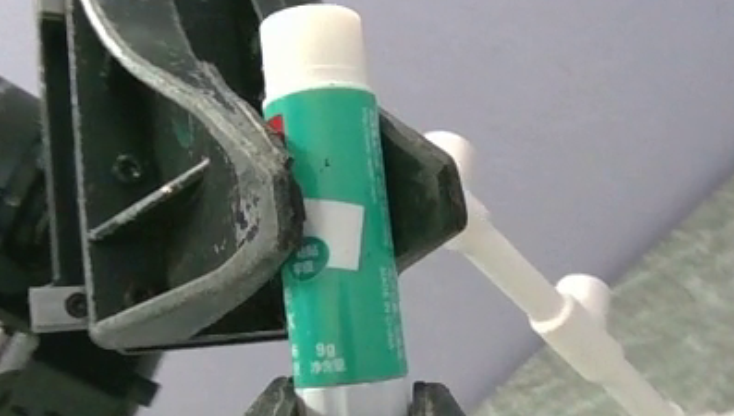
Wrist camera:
distant one of point (293,146), point (538,119) = point (538,119)
point (420,272) distance to camera = 0.775 m
camera-to-point (489,235) distance = 0.489 m
measured depth of point (526,326) = 0.813 m
